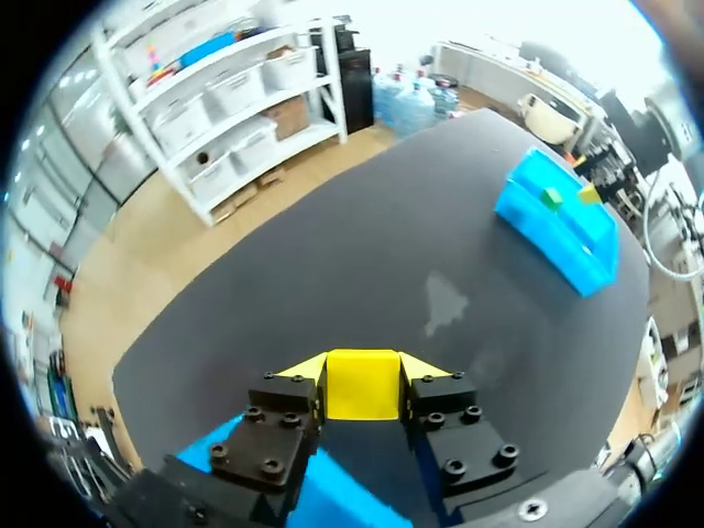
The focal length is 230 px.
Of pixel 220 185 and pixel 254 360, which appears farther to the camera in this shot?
pixel 220 185

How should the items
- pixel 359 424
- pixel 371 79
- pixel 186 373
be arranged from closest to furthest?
pixel 359 424 → pixel 186 373 → pixel 371 79

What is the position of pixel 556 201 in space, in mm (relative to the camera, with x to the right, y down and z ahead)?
(291, -101, 248)

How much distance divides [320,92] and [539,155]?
1630mm

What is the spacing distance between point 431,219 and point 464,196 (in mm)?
83

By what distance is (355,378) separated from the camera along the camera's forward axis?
0.095m

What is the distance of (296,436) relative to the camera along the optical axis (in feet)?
0.179

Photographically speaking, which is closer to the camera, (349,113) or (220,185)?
(220,185)

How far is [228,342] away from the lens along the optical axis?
0.823 ft

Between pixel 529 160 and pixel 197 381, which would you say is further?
pixel 529 160

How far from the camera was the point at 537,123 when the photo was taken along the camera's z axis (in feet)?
3.227

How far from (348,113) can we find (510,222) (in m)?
1.542

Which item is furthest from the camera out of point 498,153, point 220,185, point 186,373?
point 220,185

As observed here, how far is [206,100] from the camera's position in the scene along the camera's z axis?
81.1 centimetres

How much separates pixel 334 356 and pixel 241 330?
216 millimetres

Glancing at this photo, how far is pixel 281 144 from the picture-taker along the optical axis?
4.336 feet

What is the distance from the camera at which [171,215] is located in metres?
1.382

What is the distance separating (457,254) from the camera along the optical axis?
0.951 ft

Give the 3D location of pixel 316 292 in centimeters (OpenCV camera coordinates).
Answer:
(-5.6, 2.8, 27.6)

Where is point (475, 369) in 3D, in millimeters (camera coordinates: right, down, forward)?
(130, 115, 226)

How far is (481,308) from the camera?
0.841 ft

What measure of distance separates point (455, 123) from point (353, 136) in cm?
135.0

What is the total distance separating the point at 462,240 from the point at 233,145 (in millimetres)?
1309
